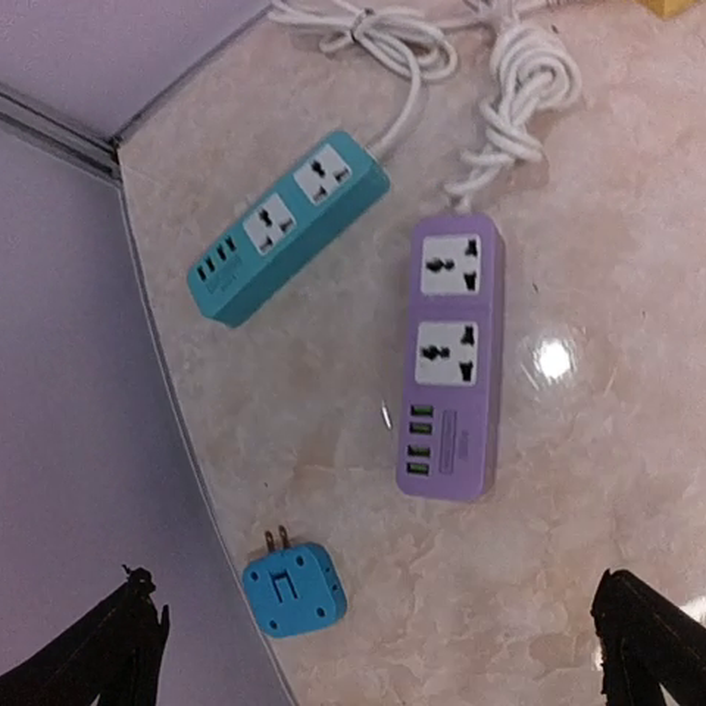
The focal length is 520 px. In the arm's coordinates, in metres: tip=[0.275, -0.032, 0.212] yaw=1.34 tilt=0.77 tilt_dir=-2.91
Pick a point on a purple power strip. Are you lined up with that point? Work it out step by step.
Purple power strip: at (458, 250)
Spot straight below the gripper: (522, 512)
Error right in the image ~ -0.020 m
Error up in the image ~ 0.145 m
Image right, in the arm's axes = (cos(yaw), sin(yaw)) = (cos(1.34), sin(1.34)) = (0.229, 0.973)
Image up, in the arm's axes = (-sin(yaw), cos(yaw)) = (-0.973, 0.229)
Move = error right * image right + error up * image up = -0.020 * (0.229, 0.973) + 0.145 * (-0.973, 0.229) = (-0.146, 0.014) m
New position = tip + move = (0.275, -0.032) + (-0.146, 0.014) = (0.129, -0.018) m
Distance to move = sqrt((-0.146)**2 + 0.014**2) = 0.147 m
Lined up (within 0.02 m)? 0.147 >= 0.02, so no
